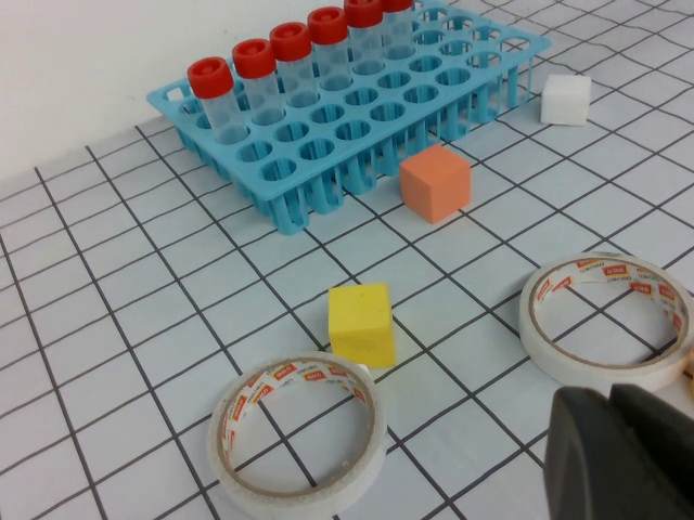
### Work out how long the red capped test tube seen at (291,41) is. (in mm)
61 mm

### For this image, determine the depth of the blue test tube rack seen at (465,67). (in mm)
519 mm

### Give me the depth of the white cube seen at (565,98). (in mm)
516 mm

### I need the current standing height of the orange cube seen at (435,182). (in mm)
35 mm

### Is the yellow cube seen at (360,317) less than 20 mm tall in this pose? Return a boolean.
False

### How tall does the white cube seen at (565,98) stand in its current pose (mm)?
28 mm

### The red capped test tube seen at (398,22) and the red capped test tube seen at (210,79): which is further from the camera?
The red capped test tube seen at (398,22)

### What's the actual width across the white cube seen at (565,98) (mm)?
35 mm

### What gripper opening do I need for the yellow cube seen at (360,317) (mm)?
35 mm

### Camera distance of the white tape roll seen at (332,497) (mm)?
307 mm

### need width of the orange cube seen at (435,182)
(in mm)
54 mm

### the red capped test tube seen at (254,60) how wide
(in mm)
23 mm

